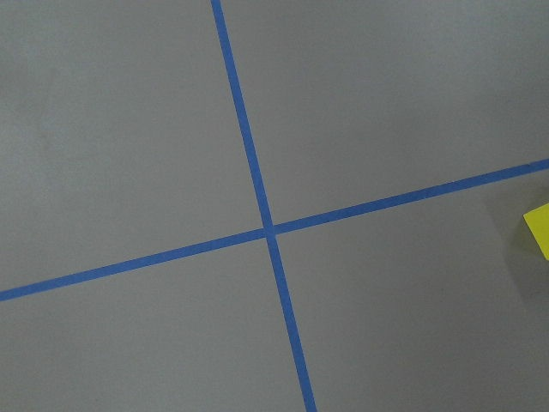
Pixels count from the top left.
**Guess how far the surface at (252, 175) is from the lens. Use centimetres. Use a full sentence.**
The range from the camera to the surface at (252, 175) is 40.6 centimeters.

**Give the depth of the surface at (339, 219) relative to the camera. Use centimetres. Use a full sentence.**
The surface at (339, 219) sits 39.8 centimeters from the camera.

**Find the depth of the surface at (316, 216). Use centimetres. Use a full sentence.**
Relative to the camera, the surface at (316, 216) sits at a depth of 39.9 centimeters.

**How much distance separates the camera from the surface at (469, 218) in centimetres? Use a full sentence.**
Along the camera's viewing axis, the surface at (469, 218) is 39.2 centimeters out.

